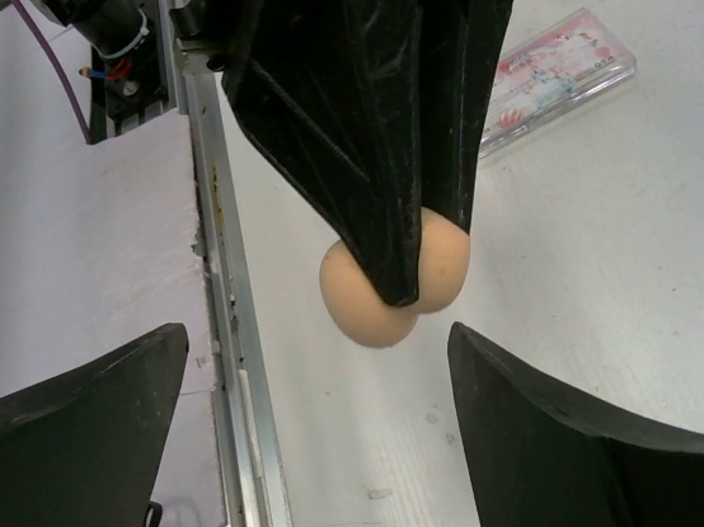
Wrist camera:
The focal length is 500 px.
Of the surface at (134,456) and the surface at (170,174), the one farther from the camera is the surface at (170,174).
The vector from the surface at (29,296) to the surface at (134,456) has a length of 43.3 centimeters.
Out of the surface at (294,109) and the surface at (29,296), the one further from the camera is the surface at (29,296).
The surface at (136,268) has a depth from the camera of 41.8 centimeters.
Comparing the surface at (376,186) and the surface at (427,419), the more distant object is the surface at (427,419).
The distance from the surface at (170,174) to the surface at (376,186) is 36.9 centimeters.
